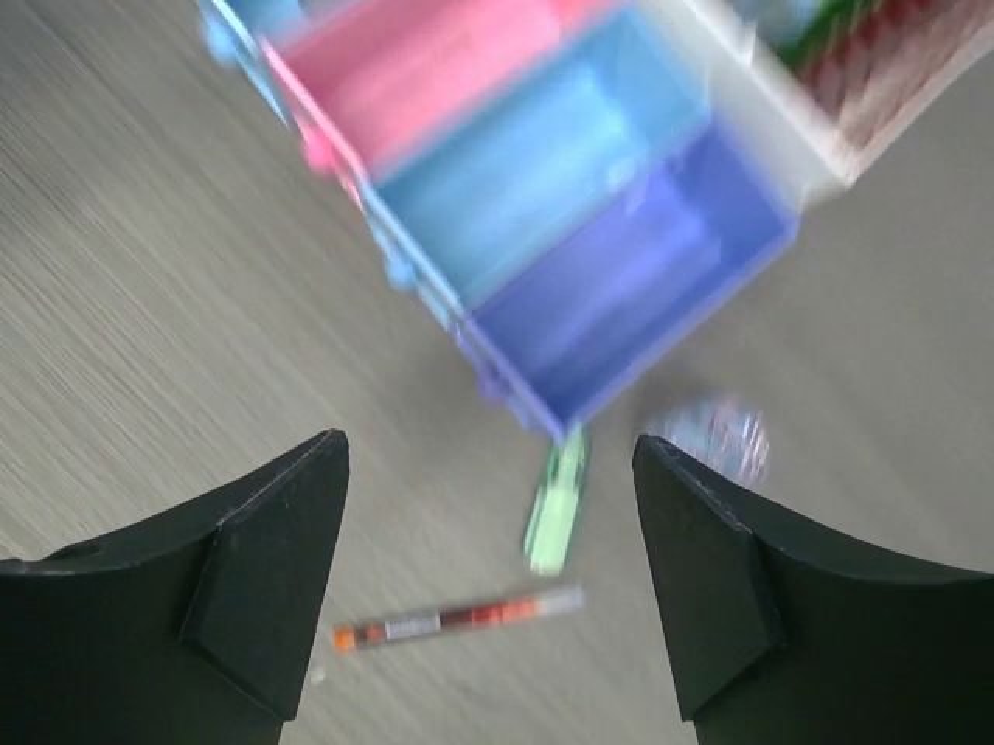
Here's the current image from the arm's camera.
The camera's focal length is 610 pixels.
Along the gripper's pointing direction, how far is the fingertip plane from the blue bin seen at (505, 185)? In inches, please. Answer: 9.1 in
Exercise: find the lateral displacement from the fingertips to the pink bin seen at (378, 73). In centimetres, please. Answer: 6.8 cm left
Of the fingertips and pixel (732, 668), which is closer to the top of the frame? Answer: the fingertips
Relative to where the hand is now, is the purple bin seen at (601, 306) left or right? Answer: right
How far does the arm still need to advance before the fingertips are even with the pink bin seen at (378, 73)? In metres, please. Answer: 0.273 m
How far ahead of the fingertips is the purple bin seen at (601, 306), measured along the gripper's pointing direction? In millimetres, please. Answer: 181 mm
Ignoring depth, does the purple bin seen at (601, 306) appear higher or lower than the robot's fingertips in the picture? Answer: higher
